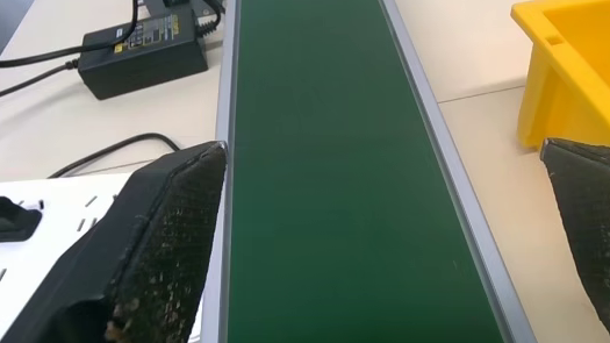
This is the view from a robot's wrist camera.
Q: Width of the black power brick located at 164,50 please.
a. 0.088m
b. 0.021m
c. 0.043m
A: c
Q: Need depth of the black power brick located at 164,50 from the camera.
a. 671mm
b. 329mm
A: b
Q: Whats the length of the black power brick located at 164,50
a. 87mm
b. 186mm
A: a
